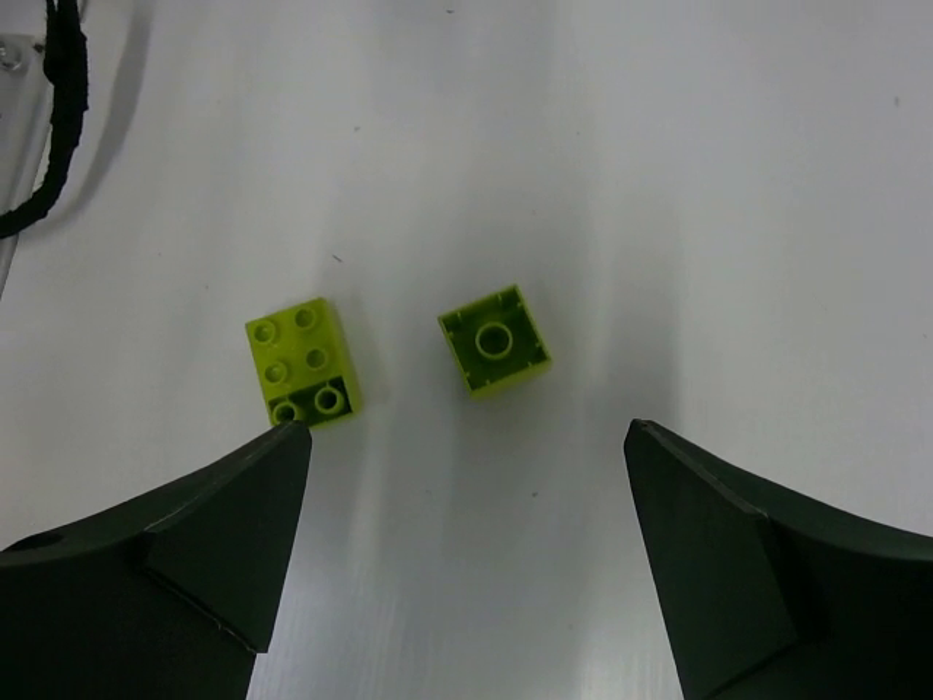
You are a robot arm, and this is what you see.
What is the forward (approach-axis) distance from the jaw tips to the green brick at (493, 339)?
6.0 centimeters
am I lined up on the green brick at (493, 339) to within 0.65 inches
no
